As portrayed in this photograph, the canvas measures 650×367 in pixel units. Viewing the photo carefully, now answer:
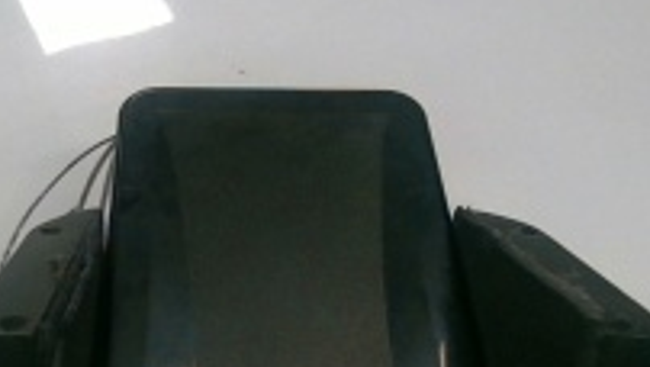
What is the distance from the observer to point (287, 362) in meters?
0.080

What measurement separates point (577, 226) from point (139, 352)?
104mm

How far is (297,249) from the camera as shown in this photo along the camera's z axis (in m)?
0.090

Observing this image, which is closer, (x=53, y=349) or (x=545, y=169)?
(x=53, y=349)

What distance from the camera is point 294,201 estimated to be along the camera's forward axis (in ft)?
0.313

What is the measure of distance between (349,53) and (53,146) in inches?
2.86

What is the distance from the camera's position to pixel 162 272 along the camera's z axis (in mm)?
86

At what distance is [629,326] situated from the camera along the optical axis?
2.89 inches

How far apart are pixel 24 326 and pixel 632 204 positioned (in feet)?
0.436

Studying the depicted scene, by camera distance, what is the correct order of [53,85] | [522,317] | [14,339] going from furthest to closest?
[53,85] > [522,317] > [14,339]

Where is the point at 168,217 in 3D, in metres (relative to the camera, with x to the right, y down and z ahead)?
(-0.021, 0.004, 0.091)

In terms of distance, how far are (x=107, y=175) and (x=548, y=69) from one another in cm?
10.8

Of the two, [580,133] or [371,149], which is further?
[580,133]

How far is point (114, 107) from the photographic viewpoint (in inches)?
5.96

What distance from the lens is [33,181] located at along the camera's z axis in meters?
0.136

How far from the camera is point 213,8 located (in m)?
0.174

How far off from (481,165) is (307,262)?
7.9 cm

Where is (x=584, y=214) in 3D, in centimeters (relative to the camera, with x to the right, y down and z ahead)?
(5.2, 0.7, 15.5)

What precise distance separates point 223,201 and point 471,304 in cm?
3.5

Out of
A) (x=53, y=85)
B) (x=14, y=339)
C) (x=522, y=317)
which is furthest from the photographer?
(x=53, y=85)

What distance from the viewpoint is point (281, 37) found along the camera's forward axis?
0.565 feet

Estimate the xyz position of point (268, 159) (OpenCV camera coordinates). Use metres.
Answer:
(-0.008, -0.003, 0.099)

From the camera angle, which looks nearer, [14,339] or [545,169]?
[14,339]
